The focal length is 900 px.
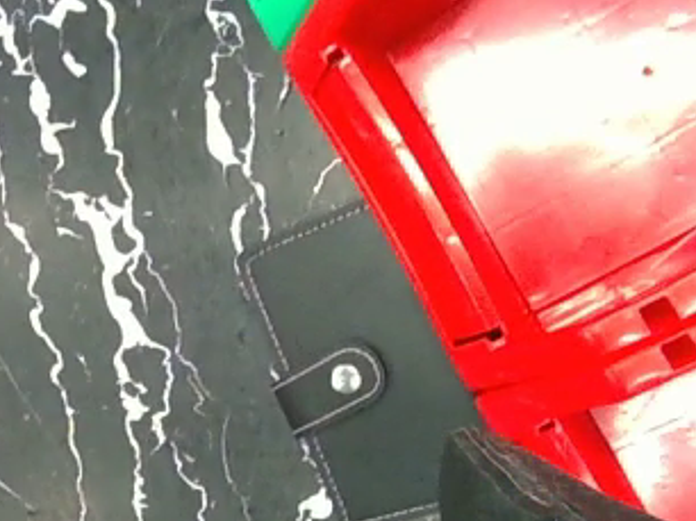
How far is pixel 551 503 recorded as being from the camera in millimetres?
109

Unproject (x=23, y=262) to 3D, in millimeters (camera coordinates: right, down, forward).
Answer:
(-129, 0, 344)

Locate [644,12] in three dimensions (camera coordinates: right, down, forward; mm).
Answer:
(87, -73, 289)

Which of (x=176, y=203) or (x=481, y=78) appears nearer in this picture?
(x=481, y=78)

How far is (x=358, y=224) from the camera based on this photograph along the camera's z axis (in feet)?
0.96

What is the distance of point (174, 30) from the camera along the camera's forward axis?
0.33 metres

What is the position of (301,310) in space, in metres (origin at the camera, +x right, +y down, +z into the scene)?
(-0.016, 0.017, 0.300)

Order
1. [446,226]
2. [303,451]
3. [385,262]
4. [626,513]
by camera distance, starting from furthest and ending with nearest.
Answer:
[303,451] > [385,262] > [446,226] > [626,513]

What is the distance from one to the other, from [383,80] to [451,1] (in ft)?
0.12

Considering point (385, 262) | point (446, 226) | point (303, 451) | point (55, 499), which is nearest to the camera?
point (446, 226)

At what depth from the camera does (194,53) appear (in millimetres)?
324

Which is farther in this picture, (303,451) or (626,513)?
(303,451)

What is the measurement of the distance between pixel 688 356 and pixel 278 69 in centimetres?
16.8

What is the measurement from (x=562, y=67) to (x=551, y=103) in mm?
11

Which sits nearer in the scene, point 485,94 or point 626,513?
point 626,513

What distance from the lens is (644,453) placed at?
0.975 feet

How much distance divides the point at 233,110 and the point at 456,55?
0.258 feet

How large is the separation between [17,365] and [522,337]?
0.670 feet

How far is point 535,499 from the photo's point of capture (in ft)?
0.36

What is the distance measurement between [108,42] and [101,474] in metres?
0.17

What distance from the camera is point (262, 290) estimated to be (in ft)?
1.00

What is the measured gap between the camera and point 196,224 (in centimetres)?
32.7

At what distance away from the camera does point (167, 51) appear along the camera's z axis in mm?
326
